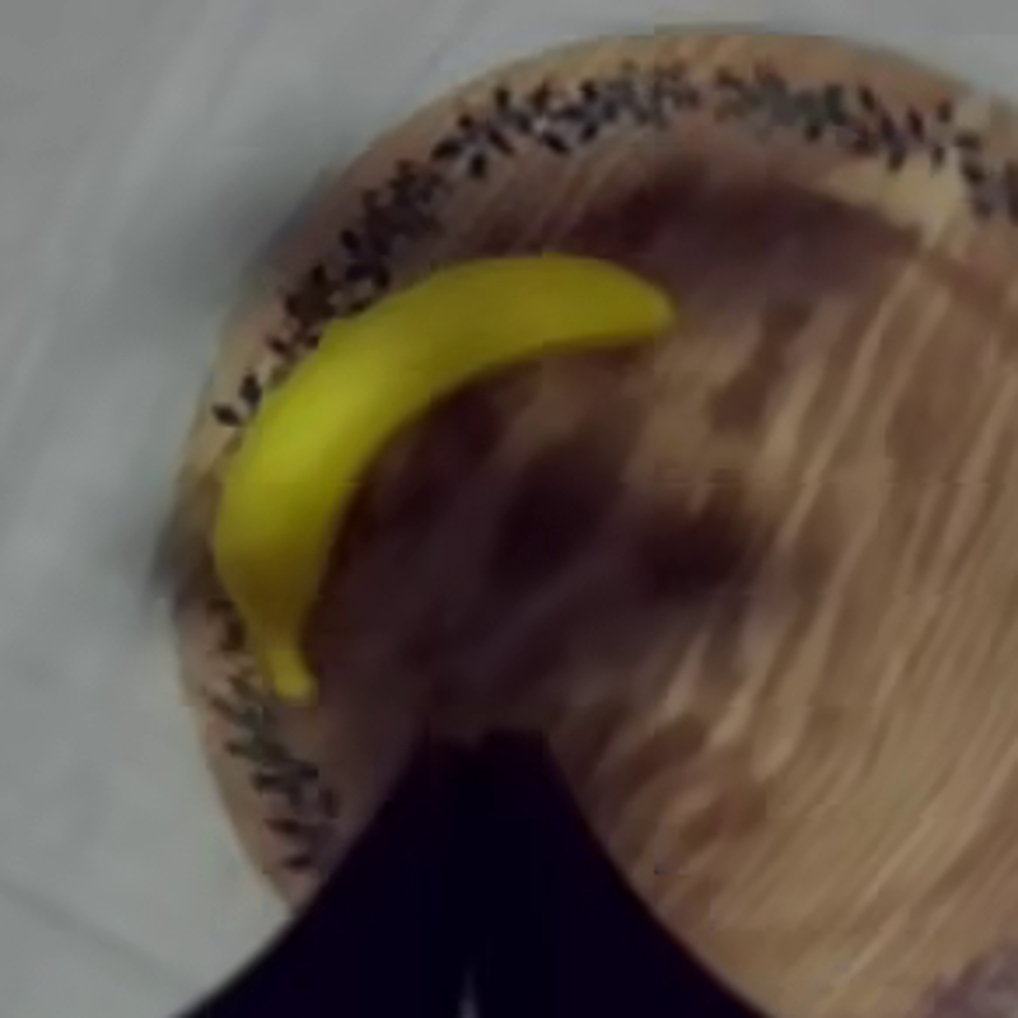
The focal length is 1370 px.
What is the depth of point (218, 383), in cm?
38.3
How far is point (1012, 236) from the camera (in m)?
0.362
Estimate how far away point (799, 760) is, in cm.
36.5
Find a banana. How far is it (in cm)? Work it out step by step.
Location: (498, 309)
Opposite edges: (235, 602), (566, 255)
Span in the image = √((566 - 235)² + (602 - 255)²) = 480 px
Physical span ≈ 12.7 cm
Depth = focal length · physical span / span in the image = 1370 · 12.7 / 480 = 36.2 cm
